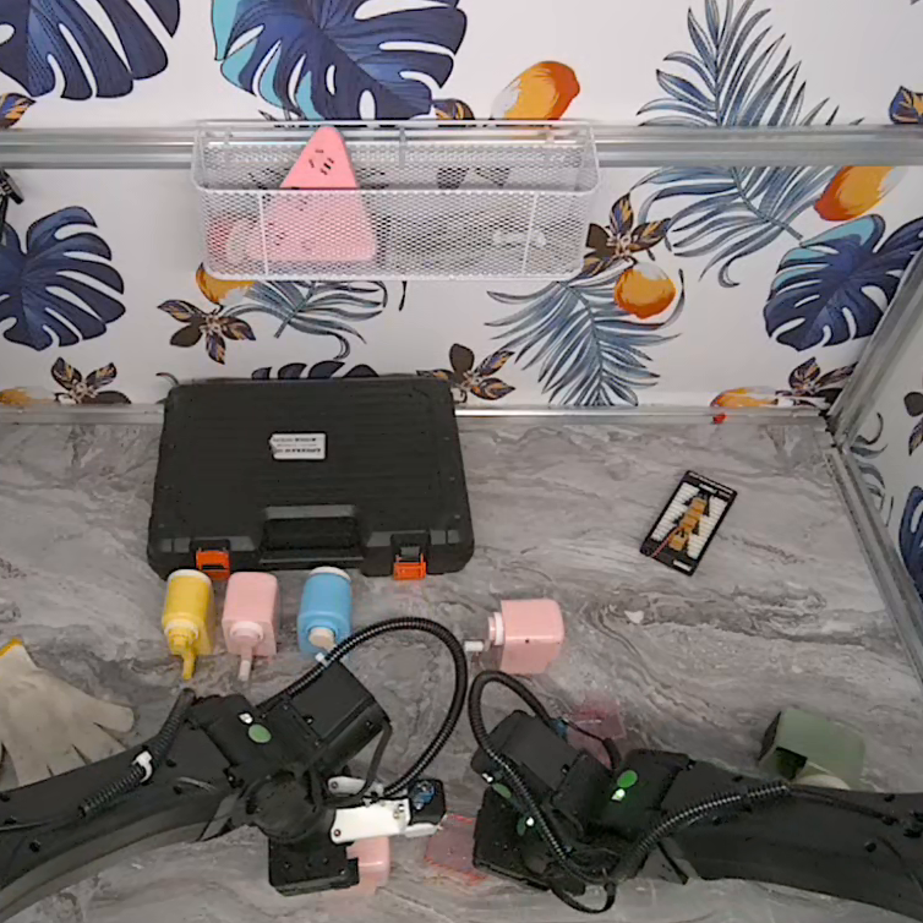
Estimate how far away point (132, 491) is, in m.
1.163
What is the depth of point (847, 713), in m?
0.965
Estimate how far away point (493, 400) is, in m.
1.279
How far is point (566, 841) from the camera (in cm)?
65.7
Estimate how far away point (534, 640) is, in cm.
93.9
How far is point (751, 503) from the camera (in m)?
1.153
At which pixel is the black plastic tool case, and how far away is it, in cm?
(269, 465), 108.8 cm
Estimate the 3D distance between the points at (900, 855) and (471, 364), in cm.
84.9
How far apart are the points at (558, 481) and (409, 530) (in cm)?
26.1
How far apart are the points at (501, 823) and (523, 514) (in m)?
0.455
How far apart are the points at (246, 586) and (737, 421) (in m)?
0.739
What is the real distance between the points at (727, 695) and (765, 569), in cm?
18.5
